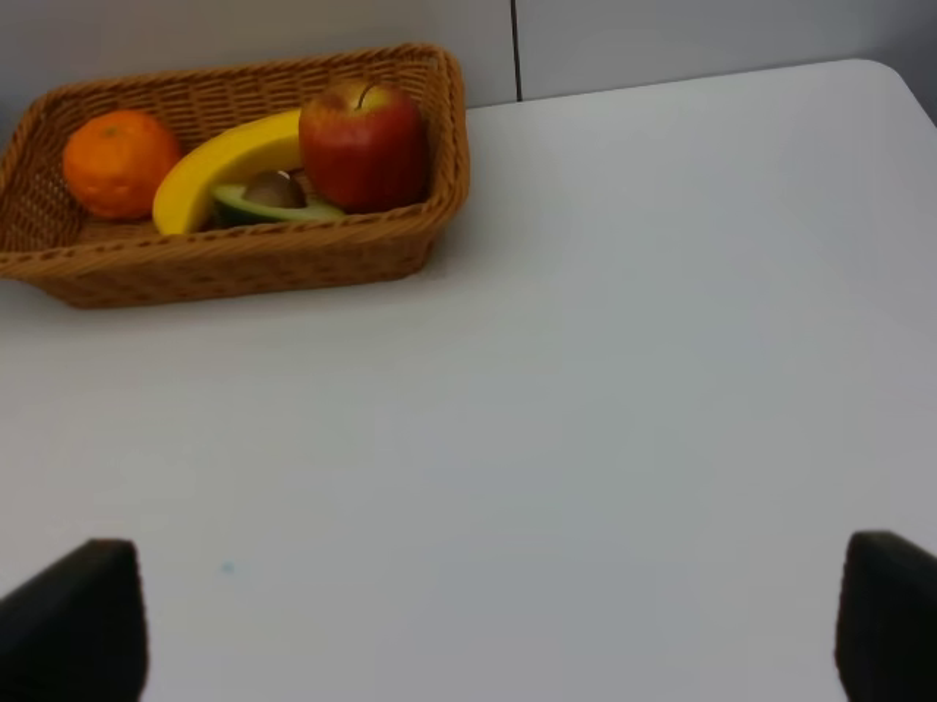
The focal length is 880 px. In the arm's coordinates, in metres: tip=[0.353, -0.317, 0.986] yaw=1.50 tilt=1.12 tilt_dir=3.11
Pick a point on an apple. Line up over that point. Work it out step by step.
Apple: at (363, 145)
Going straight down, the gripper lands: below the picture
Offset right in the picture ≈ -0.077 m
Offset up in the picture ≈ 0.375 m
Picture right, in the arm's axes = (cos(yaw), sin(yaw)) = (cos(1.50), sin(1.50)) = (0.071, 0.997)
Picture up, in the arm's axes = (-sin(yaw), cos(yaw)) = (-0.997, 0.071)
Move = offset right × picture right + offset up × picture up = -0.077 × (0.071, 0.997) + 0.375 × (-0.997, 0.071) = (-0.379, -0.050) m
Goal = tip + move = (0.353, -0.317) + (-0.379, -0.050) = (-0.026, -0.367) m
Length of the move = √((-0.379)² + (-0.050)²) = 0.382 m
Lined up before moving (within 0.02 m)? 0.382 ≥ 0.02, so no
